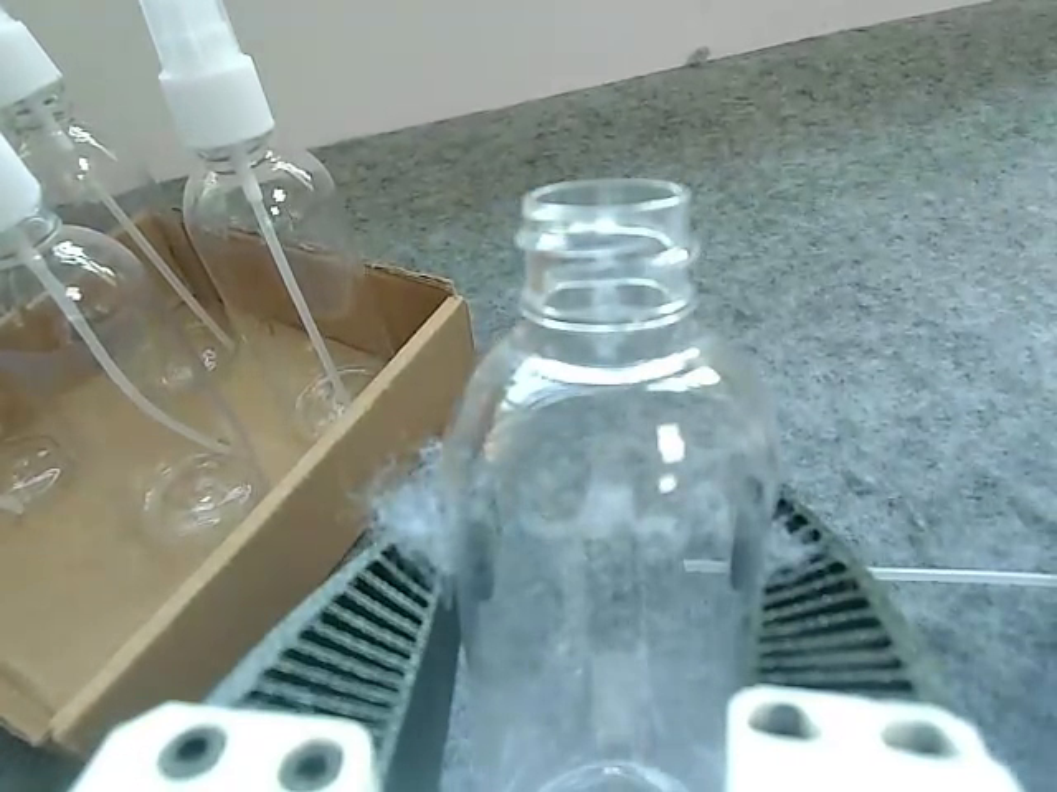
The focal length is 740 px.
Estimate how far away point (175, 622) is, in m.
0.163
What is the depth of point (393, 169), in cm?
37.6
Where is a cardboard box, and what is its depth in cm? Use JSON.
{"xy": [119, 622], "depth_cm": 21.0}
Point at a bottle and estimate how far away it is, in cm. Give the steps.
Pixel: (258, 202)
Edge pixels: (192, 237), (324, 170)
Apparent size = √((324 − 192)² + (237 − 170)²) = 148 px
True size ≈ 3.9 cm
Distance from the camera = focal length × true size ÷ apparent size = 740 × 3.9 ÷ 148 = 19.5 cm
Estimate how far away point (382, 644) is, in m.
0.100
